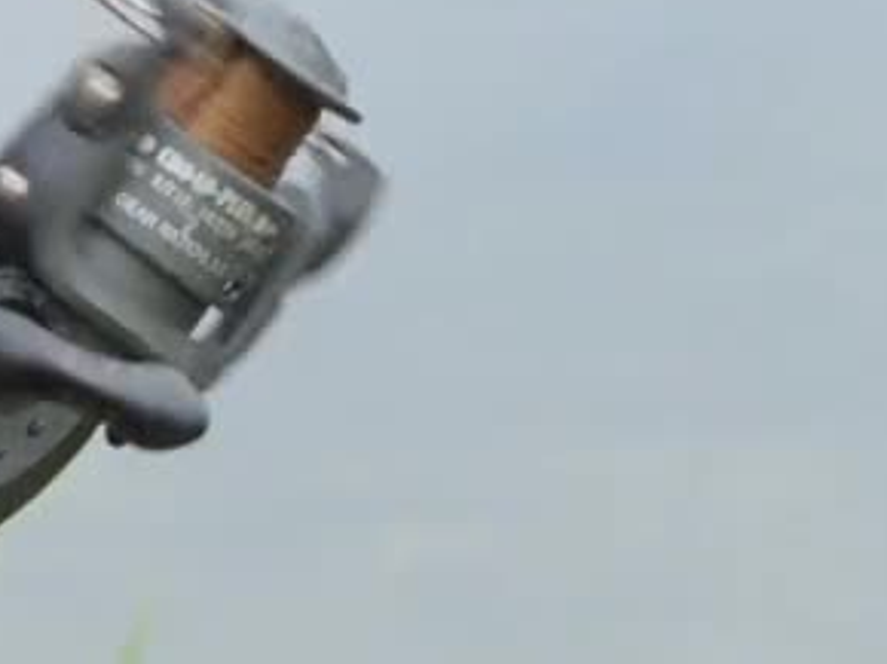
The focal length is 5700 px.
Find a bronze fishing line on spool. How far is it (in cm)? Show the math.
Position in the image: (240, 108)
Opposite edges: (172, 68), (301, 145)
Apparent span = √((301 - 172)² + (145 - 68)²) = 150 px
Real span ≈ 2.7 cm
Depth = focal length · real span / apparent span = 5700 · 2.7 / 150 = 102.6 cm
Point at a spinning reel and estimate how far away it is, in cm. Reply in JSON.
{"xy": [120, 243], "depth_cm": 103.0}
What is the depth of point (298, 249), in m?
1.034
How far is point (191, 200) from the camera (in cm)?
102.6
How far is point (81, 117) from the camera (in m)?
1.031
